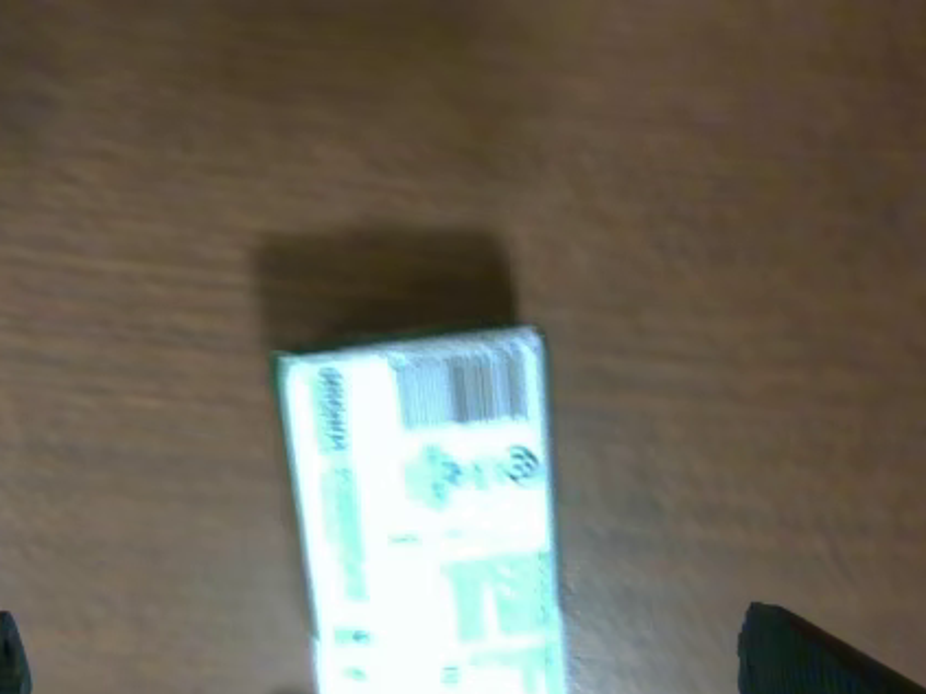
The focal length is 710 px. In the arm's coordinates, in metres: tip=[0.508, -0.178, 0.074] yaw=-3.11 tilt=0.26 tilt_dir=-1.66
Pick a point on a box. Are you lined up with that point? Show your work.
Box: pixel (417, 414)
Spot straight below the gripper: (356, 517)
Error right in the image ≈ 0.013 m
Error up in the image ≈ 0.022 m
Image right, in the arm's axes = (cos(yaw), sin(yaw)) = (cos(-3.11), sin(-3.11)) = (-1.000, -0.032)
Image up, in the arm's axes = (-sin(yaw), cos(yaw)) = (0.032, -1.000)
Move = error right × image right + error up × image up = 0.013 × (-1.000, -0.032) + 0.022 × (0.032, -1.000) = (-0.012, -0.022) m
Target = tip + move = (0.508, -0.178) + (-0.012, -0.022) = (0.496, -0.200) m
Distance to move = √((-0.012)² + (-0.022)²) = 0.025 m
Lined up (within 0.02 m)? 0.025 ≥ 0.02, so no
